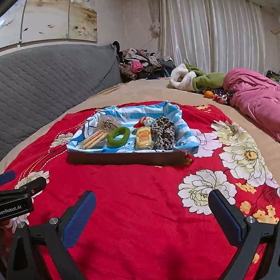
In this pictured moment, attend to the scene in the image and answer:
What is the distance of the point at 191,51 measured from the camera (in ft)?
6.546

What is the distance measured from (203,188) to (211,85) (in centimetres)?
82.4

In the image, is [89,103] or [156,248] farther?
[89,103]

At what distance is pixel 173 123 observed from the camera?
0.368 meters

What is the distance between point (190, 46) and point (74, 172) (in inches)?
105.18

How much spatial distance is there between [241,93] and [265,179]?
0.564 meters

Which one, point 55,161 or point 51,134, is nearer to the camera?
point 55,161

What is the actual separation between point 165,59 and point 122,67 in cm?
104.1

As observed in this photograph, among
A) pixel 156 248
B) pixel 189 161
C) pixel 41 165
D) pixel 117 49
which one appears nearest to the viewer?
pixel 156 248

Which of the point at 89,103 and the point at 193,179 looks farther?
the point at 89,103

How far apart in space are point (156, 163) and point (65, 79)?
1.005 meters

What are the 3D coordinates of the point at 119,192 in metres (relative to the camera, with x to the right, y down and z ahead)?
(-0.041, 0.097, 0.239)

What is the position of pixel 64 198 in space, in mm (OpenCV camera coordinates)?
(-160, 116, 231)

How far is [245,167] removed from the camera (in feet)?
0.763

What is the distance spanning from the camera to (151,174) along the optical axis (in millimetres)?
272

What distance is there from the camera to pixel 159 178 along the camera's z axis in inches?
10.22

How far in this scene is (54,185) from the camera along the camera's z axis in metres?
0.264

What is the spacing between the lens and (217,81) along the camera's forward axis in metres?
0.751

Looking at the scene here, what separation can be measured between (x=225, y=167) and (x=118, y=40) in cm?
264.8

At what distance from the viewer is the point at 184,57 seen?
6.931ft

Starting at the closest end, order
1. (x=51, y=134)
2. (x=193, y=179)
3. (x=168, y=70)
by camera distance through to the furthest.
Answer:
1. (x=193, y=179)
2. (x=51, y=134)
3. (x=168, y=70)

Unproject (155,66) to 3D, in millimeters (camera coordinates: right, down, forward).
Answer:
(205, -1122, 1835)

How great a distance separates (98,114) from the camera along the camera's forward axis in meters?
0.491
